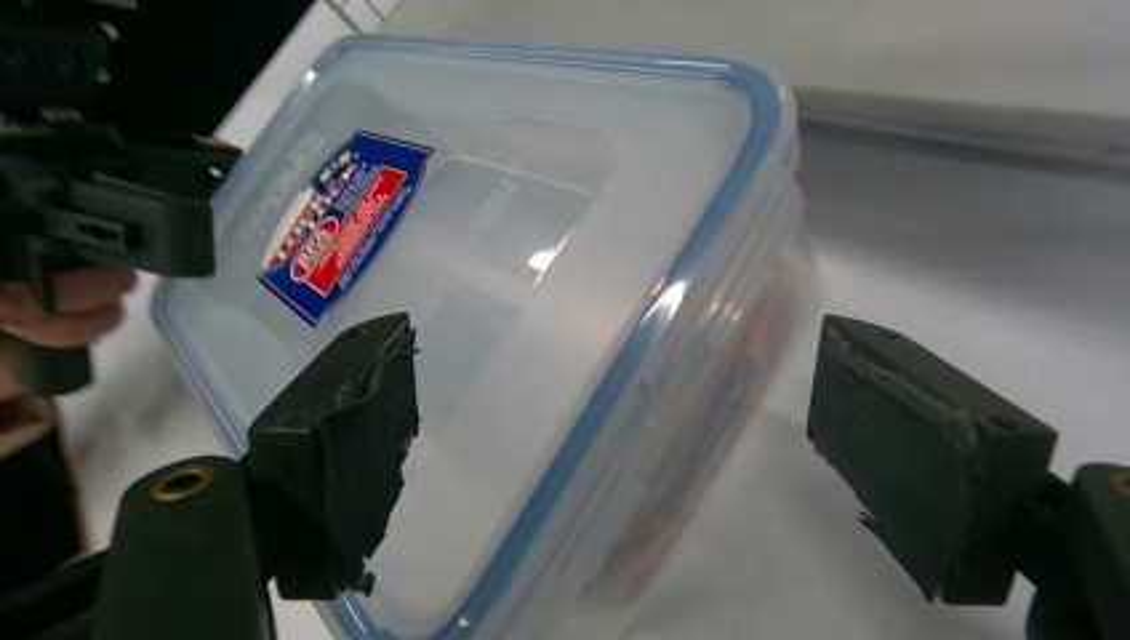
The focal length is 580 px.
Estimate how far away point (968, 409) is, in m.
0.065
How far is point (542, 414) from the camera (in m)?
0.095
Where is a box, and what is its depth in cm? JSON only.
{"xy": [534, 193], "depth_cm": 11.8}
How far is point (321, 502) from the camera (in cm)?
6.7
